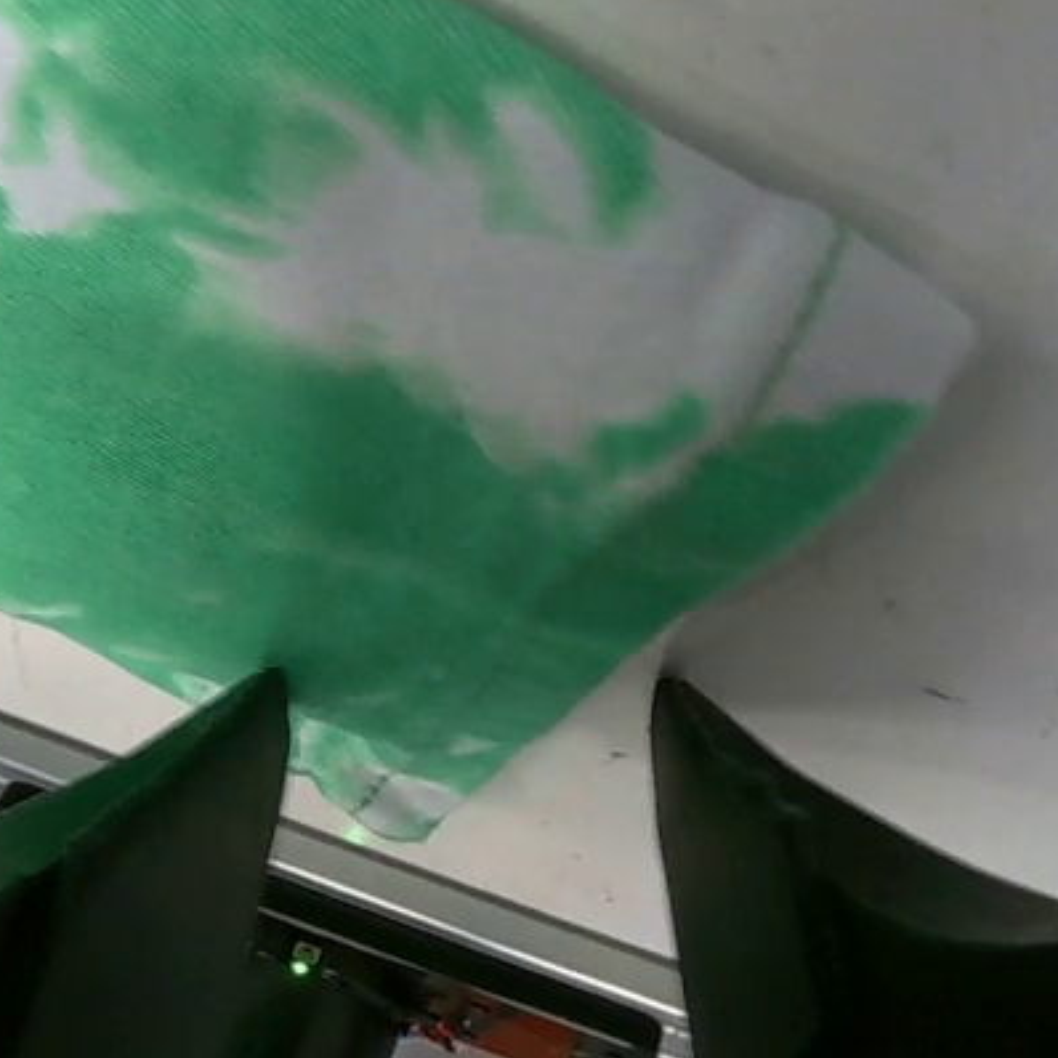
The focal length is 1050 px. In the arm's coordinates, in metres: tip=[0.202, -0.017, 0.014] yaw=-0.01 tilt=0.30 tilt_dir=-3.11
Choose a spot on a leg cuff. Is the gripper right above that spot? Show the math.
Leg cuff: pixel (727, 384)
Going straight down, the gripper lands at: (471, 696)
Gap right in the picture ≈ 0.025 m
Gap up in the picture ≈ 0.063 m
Picture right, in the arm's axes = (cos(yaw), sin(yaw)) = (cos(-0.01), sin(-0.01)) = (1.000, -0.010)
Picture up, in the arm's axes = (-sin(yaw), cos(yaw)) = (0.010, 1.000)
Move = gap right × picture right + gap up × picture up = 0.025 × (1.000, -0.010) + 0.063 × (0.010, 1.000) = (0.026, 0.063) m
New position = tip + move = (0.202, -0.017) + (0.026, 0.063) = (0.228, 0.046) m
Length of the move = √(0.026² + 0.063²) = 0.068 m
Lined up (within 0.02 m)? 0.068 ≥ 0.02, so no
